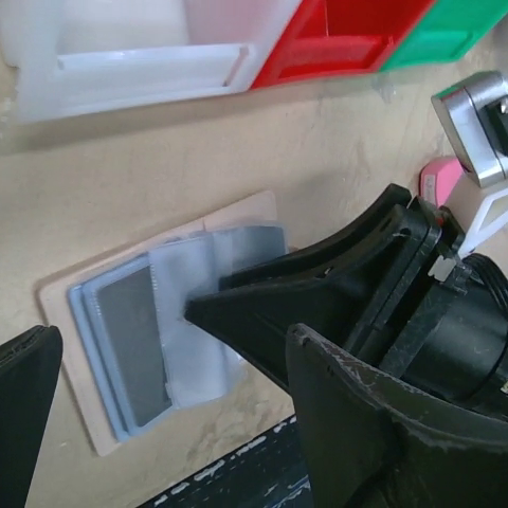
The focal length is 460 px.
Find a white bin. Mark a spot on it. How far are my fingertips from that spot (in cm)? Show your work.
Where the fingertips would meet: at (171, 335), depth ≈ 14.8 cm
White bin: at (108, 55), depth ≈ 17.2 cm
Ahead = object depth − fingertip depth = 17.2 − 14.8 = 2.4 cm
Right of the fingertips ≈ -2.5 cm
Down from the fingertips ≈ -10.2 cm
Straight-line distance = √(ahead² + right² + down²) = √(2.4² + (-2.5)² + (-10.2)²) = 10.8 cm
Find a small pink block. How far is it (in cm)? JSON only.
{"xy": [441, 171], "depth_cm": 40.9}
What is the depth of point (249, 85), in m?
0.232
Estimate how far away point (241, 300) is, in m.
0.228
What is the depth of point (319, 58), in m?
0.255
